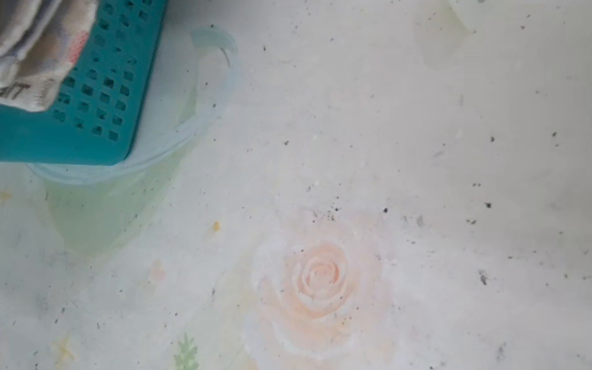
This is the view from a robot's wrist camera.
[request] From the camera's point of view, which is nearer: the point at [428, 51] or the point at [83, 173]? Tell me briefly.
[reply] The point at [428, 51] is closest.
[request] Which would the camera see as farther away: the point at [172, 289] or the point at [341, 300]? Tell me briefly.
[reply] the point at [172, 289]
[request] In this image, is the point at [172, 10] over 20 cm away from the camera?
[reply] yes
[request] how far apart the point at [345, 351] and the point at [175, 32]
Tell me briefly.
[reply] About 26.2 cm apart.
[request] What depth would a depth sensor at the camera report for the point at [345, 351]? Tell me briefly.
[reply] It's 21.4 cm away.
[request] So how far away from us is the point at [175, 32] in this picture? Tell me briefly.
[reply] About 35.9 cm.
